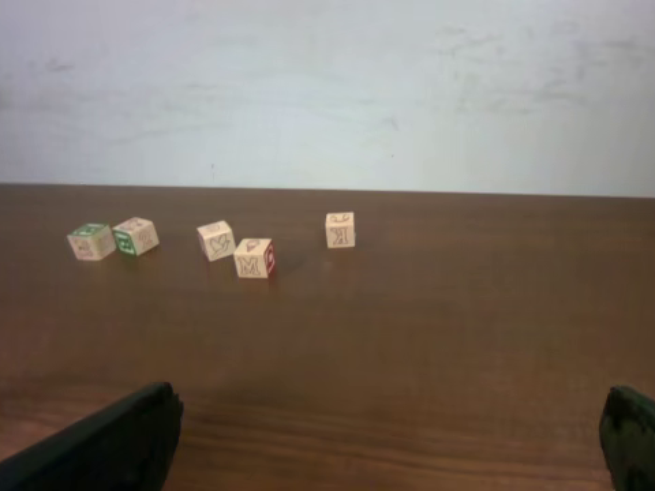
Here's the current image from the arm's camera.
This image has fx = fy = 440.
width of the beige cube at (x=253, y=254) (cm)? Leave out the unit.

3.8

